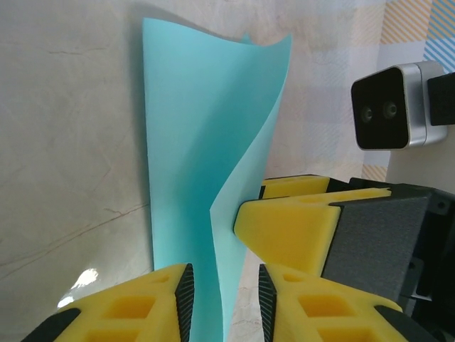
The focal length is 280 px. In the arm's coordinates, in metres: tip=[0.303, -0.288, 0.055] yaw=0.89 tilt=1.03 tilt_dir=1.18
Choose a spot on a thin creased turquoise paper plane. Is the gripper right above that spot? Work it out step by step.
Thin creased turquoise paper plane: at (214, 89)
Where the gripper would land: (151, 251)
Error right in the image ≈ 0.039 m
Error up in the image ≈ 0.063 m
Image right, in the arm's axes = (cos(yaw), sin(yaw)) = (cos(0.89), sin(0.89)) = (0.629, 0.777)
Image up, in the arm's axes = (-sin(yaw), cos(yaw)) = (-0.777, 0.629)
Move = error right * image right + error up * image up = 0.039 * (0.629, 0.777) + 0.063 * (-0.777, 0.629) = (-0.024, 0.070) m
Target = tip + move = (0.303, -0.288) + (-0.024, 0.070) = (0.279, -0.218) m
Distance to move = sqrt((-0.024)^2 + 0.070^2) = 0.074 m
Lined up (within 0.02 m)? 0.074 >= 0.02, so no
